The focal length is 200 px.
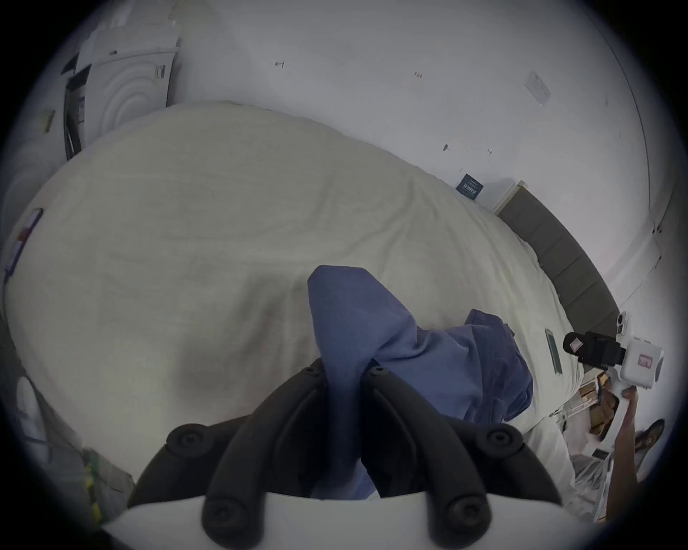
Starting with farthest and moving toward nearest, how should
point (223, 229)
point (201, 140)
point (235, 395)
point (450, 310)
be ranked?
point (201, 140)
point (450, 310)
point (223, 229)
point (235, 395)

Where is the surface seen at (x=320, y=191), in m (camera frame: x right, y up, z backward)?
(-0.043, 0.151, -0.345)

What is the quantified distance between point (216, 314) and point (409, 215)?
41.1 centimetres

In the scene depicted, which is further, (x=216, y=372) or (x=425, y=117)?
(x=425, y=117)

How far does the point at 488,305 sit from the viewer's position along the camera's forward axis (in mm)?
349

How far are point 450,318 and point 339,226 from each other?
221 millimetres

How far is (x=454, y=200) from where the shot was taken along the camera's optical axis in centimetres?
74.4

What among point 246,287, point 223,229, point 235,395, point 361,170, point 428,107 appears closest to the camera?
point 235,395

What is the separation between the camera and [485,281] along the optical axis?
401mm

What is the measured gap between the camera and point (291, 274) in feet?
0.72

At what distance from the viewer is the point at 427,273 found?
322 millimetres

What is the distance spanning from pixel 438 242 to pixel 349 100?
88.0 cm

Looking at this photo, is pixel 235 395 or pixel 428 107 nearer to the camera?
pixel 235 395

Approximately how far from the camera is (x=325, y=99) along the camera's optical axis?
750 millimetres

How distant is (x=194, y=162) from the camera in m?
0.27

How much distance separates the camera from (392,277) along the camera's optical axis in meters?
0.28

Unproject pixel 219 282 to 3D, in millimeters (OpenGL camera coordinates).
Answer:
(-124, -6, -180)

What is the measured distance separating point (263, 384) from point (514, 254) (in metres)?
0.99

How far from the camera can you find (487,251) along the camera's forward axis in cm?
53.0

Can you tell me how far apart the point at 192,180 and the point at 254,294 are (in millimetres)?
238

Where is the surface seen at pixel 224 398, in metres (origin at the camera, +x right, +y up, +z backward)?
(-0.095, -0.098, -0.125)

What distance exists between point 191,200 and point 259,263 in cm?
15.4

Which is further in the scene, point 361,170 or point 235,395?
point 361,170
